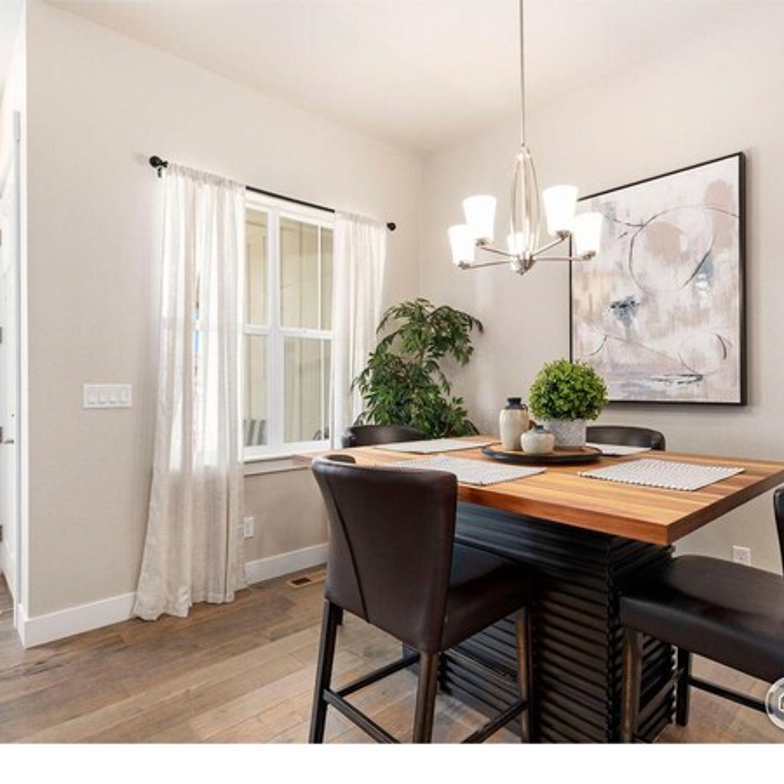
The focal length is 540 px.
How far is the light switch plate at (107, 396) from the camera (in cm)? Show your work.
Edges: (82, 396), (132, 396)
True size ≈ 24.1 cm
Apparent size = 132 - 82 = 50 px
Depth = focal length × true size / apparent size = 540 × 24.1 / 50 = 260.3 cm
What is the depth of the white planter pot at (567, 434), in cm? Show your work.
Edges: (544, 427), (586, 427)
True size ≈ 15.9 cm
Apparent size = 586 - 544 = 42 px
Depth = focal length × true size / apparent size = 540 × 15.9 / 42 = 204.4 cm
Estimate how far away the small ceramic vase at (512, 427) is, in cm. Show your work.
Edges: (513, 396), (513, 451)
True size ≈ 21.3 cm
Apparent size = 451 - 396 = 55 px
Depth = focal length × true size / apparent size = 540 × 21.3 / 55 = 209.1 cm
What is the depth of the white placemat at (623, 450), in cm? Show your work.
Edges: (587, 445), (651, 448)
True size ≈ 26.4 cm
Apparent size = √((651 - 587)² + (448 - 445)²) = 64 px
Depth = focal length × true size / apparent size = 540 × 26.4 / 64 = 222.8 cm
